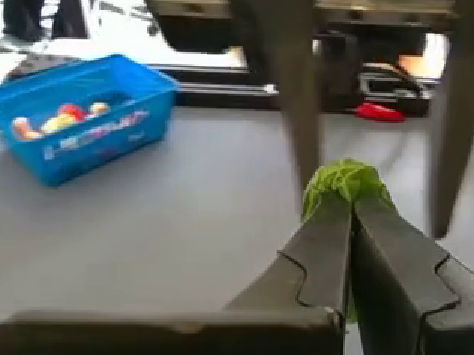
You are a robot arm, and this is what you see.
Q1. Set the gripper width for the blue basket seen at x=111, y=80: how wide is it? Roughly is fine.
A1. 15 centimeters

Q2. How much distance lies between the red chili pepper seen at x=371, y=111 and the blue basket seen at x=111, y=80, point to point? Roughly is fine.
A2. 29 centimeters

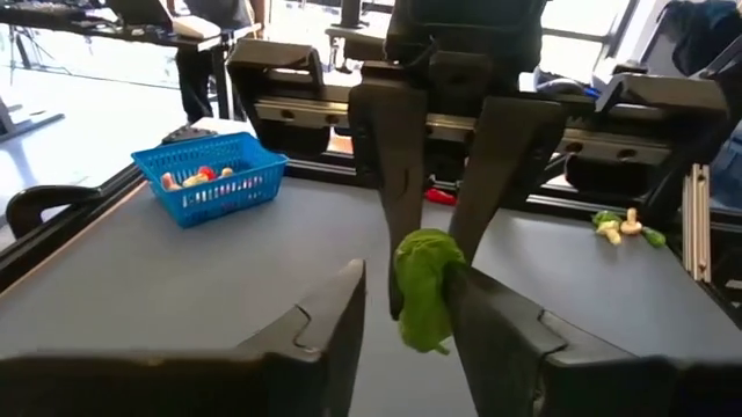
Q3. How much distance lies between the red chili pepper seen at x=438, y=197 and the green pepper seen at x=655, y=238, point to point? Roughly is fine.
A3. 30 centimeters

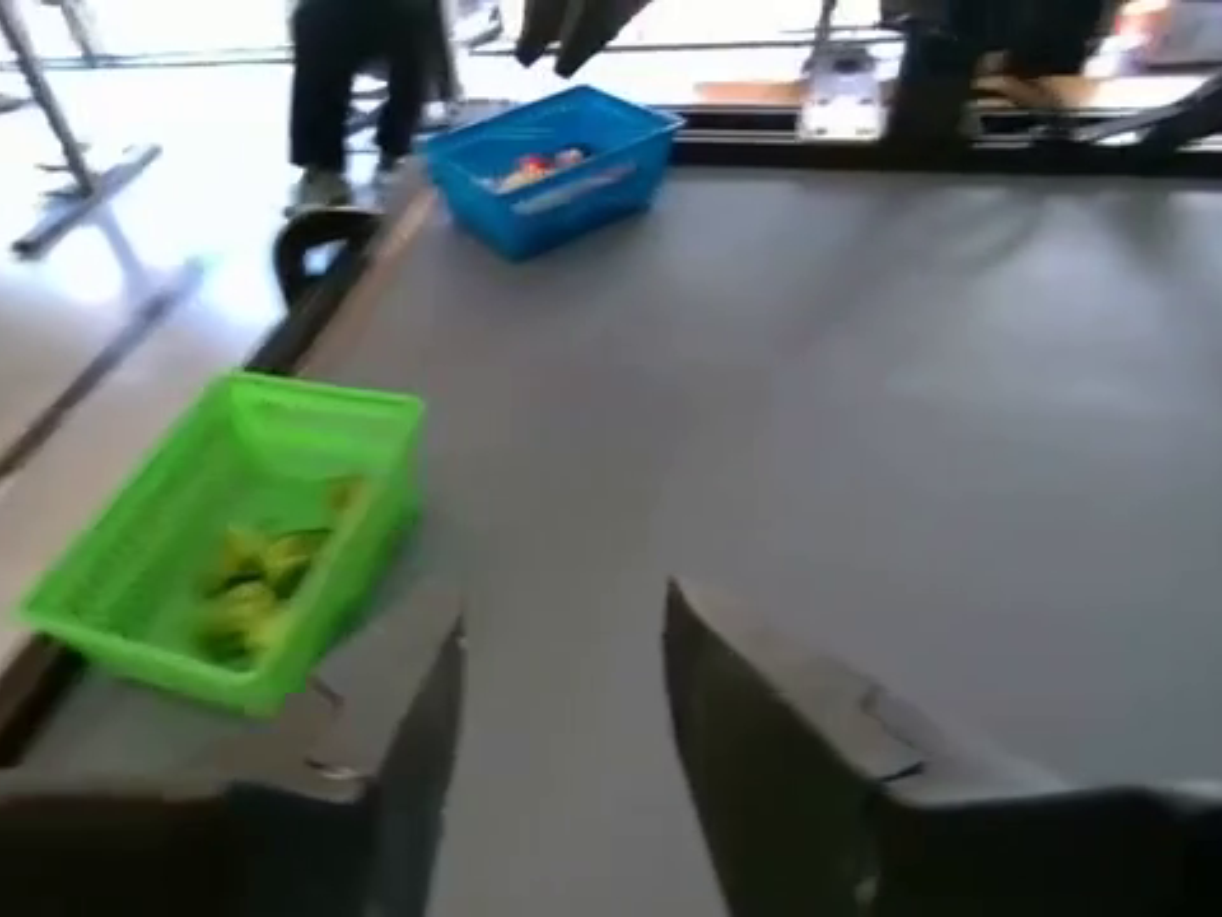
Q4. How much distance lies between the blue basket seen at x=594, y=192 and the green basket seen at x=271, y=431, point to point? Roughly is fine.
A4. 28 centimeters

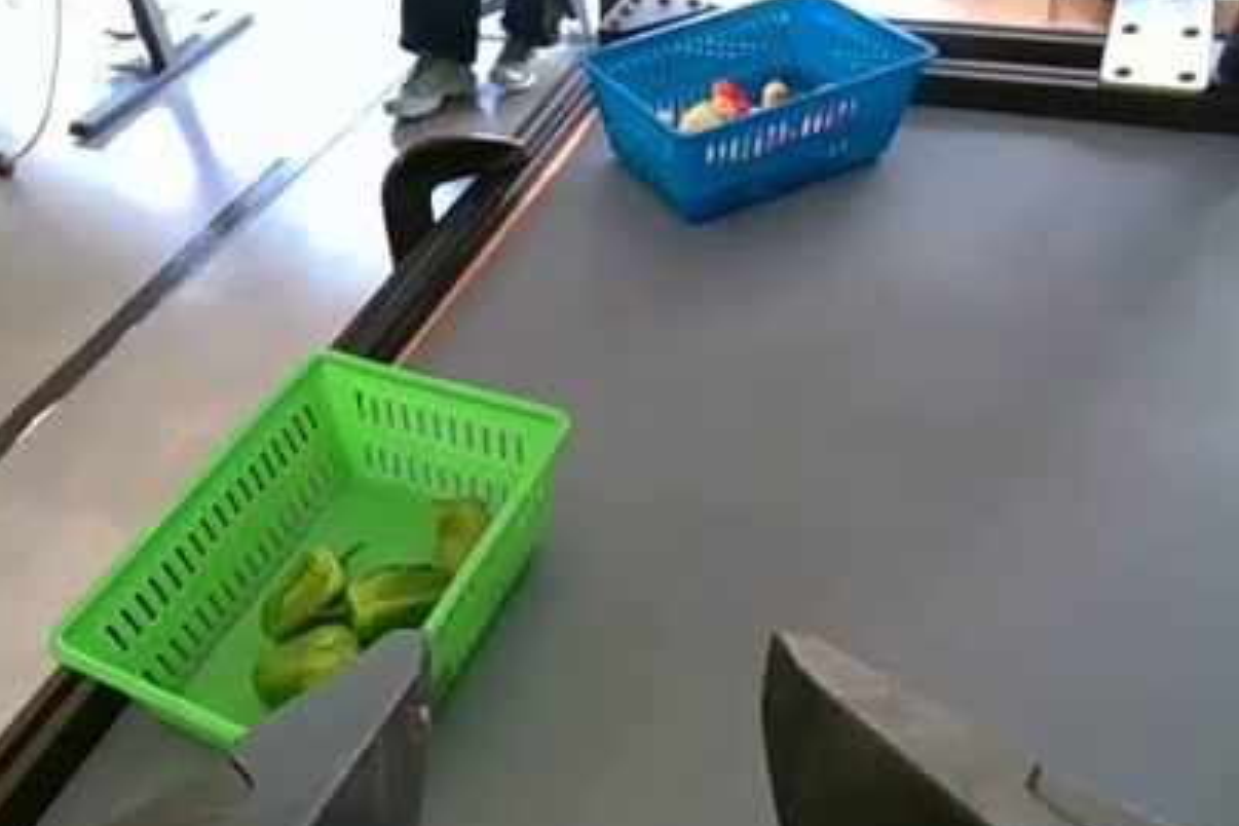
Q5. How much distance lies between the green basket seen at x=371, y=439 and the blue basket seen at x=796, y=38, point to point? Roughly is fine.
A5. 38 centimeters

